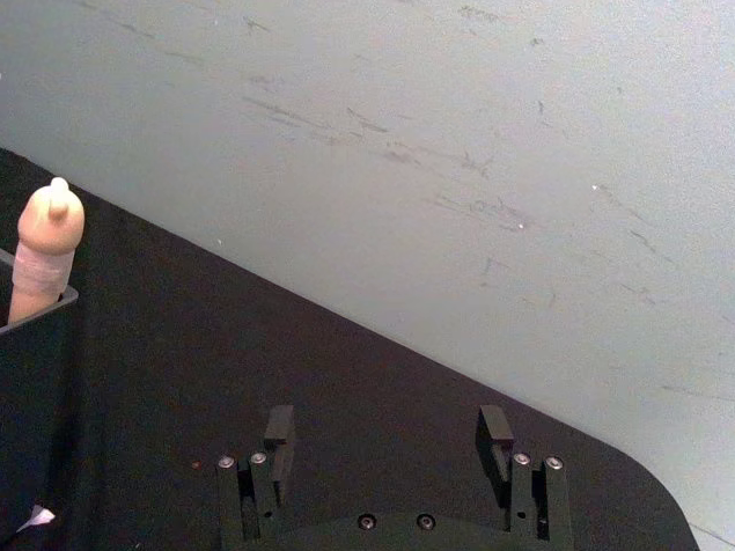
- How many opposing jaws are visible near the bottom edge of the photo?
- There are two opposing jaws visible.
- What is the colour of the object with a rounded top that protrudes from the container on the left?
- The object is tan.
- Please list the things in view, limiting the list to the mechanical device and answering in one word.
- Gripper
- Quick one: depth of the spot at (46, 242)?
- 13.8cm
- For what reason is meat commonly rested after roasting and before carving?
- Resting allows the meat to retain more of its juices when it is carved.
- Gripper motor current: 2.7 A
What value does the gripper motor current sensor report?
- 2.7 A
